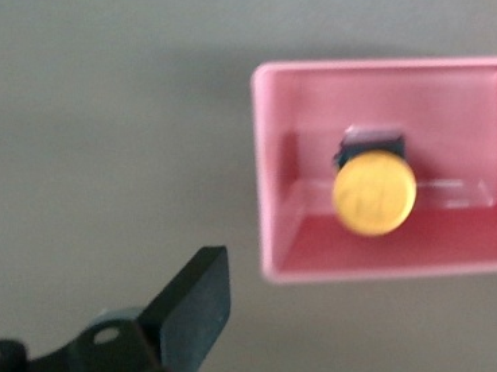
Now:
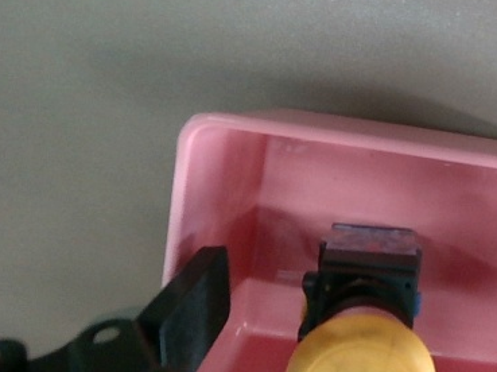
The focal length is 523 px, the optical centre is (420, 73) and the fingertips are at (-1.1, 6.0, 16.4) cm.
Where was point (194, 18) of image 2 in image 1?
[232, 20]
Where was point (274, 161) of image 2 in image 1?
[306, 96]
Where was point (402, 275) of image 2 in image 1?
[392, 144]
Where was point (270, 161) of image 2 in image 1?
[303, 96]
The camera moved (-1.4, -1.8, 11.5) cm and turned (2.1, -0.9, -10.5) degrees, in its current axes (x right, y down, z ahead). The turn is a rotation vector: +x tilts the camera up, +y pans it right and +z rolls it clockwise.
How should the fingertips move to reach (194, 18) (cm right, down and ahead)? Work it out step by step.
Same point in image 1: (232, 20)
Lens distortion: small
With the camera's turn undone = (232, 20) rotated by (-2.1, 0.9, 10.5) degrees = (253, 7)
Parallax in x = 253 - 194 = 59 px
Pixels from centre = 253 - 420 = -167 px
Depth = (focal length * move right - pixels from centre * move ahead) / parallax = (523 * (-1.4) - (-167) * 11.5) / 59 = (-732.2 - (-1920.5)) / 59 = 1188.3 / 59 = 20.1 cm
Right of the camera = (x - centre x) * depth / focal length = (194 - 420) * 20.1 / 523 = -8.7 cm
Down from the camera = (y - centre y) * depth / focal length = (18 - 73) * 20.1 / 523 = -2.1 cm
From the fingertips = (right, down, depth) - fingertips = (-8.7, -2.1, 20.1) - (-1.1, 6.0, 16.4) = (-7.6, -8.1, 3.7) cm
Between the fingers? no
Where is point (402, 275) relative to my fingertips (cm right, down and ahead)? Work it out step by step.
Same point in image 1: (392, 144)
Lens distortion: small
With the camera's turn undone = (392, 144) rotated by (-2.1, 0.9, 10.5) degrees = (386, 158)
Parallax in y = 158 - 275 = -117 px
Pixels from centre = 158 - 73 = 85 px
Depth = (focal length * move down - pixels from centre * move ahead) / parallax = (523 * (-1.8) - 85 * 11.5) / (-117) = (-941.4 - 977.5) / (-117) = -1918.9 / (-117) = 16.4 cm
Right of the camera = (x - centre x) * depth / focal length = (402 - 420) * 16.4 / 523 = -0.6 cm
Down from the camera = (y - centre y) * depth / focal length = (275 - 73) * 16.4 / 523 = 6.3 cm
From the fingertips = (right, down, depth) - fingertips = (-0.6, 6.3, 16.4) - (-1.1, 6.0, 16.4) = (0.5, 0.3, 0.0) cm
Between the fingers? yes
